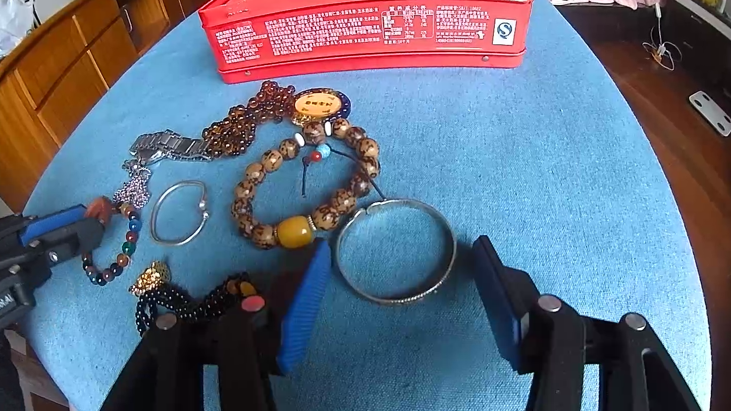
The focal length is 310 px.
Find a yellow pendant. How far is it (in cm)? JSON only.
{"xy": [295, 233], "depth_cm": 12.2}
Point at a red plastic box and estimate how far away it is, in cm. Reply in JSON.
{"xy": [376, 3], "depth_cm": 17.8}
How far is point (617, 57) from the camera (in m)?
1.26
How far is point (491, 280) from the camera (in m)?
0.09
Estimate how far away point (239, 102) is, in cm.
20.4
